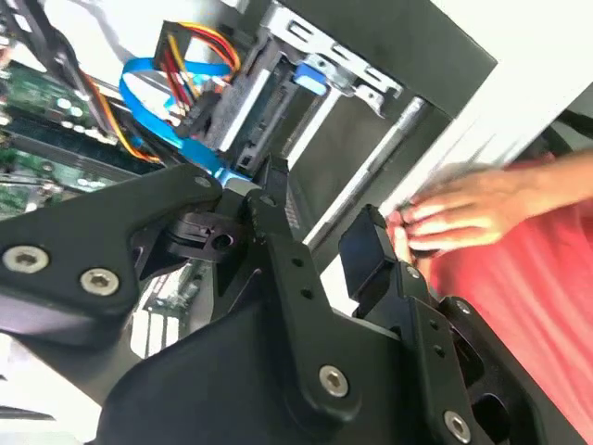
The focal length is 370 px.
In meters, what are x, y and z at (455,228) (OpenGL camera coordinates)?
(0.198, -0.009, -0.451)

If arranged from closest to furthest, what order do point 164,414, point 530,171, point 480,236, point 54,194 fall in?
point 164,414
point 54,194
point 480,236
point 530,171

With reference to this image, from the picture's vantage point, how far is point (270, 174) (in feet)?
0.432

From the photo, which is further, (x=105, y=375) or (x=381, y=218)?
(x=381, y=218)

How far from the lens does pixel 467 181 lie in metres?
0.464

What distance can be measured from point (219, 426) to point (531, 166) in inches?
22.54

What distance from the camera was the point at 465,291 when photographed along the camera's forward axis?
0.697 meters

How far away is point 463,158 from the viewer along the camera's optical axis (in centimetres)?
46.7

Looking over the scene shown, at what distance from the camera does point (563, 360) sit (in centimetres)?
52.3

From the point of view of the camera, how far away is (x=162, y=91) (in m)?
0.335

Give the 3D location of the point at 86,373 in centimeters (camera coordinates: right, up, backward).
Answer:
(-3.4, -2.5, -6.0)

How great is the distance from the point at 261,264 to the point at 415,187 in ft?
1.412

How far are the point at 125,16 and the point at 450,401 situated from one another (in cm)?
34.1

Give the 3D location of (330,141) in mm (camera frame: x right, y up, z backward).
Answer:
(30, 67, -312)

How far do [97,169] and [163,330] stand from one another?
0.230 m

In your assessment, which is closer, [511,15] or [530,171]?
[511,15]

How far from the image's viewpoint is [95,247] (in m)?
0.069

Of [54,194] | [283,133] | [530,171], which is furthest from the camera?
[530,171]

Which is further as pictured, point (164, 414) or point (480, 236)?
point (480, 236)

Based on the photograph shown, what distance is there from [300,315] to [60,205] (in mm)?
53

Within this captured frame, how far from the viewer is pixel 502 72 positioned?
0.398 metres

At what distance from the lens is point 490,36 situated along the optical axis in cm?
37.0

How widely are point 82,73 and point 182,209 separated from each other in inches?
8.47
